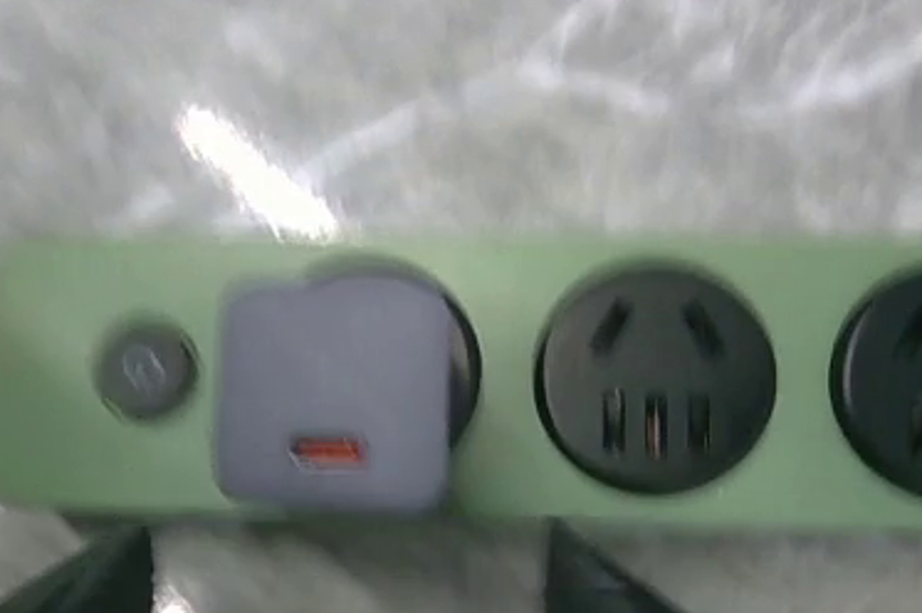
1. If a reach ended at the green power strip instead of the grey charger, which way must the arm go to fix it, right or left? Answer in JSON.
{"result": "right"}
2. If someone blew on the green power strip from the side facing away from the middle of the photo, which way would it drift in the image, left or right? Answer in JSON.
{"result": "right"}
